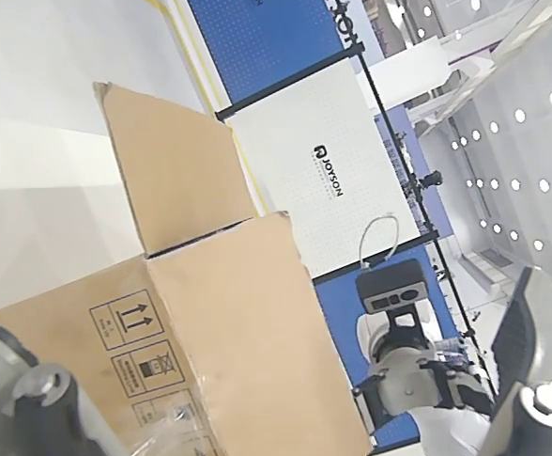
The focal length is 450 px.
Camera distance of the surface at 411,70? Roughly 6.155 metres
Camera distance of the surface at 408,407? Roughly 0.415 metres
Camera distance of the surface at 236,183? Roughly 0.529 metres
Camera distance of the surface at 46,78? Roughly 1.631 metres
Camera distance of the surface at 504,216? Roughly 7.666 metres
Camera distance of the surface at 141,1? Roughly 2.827 metres
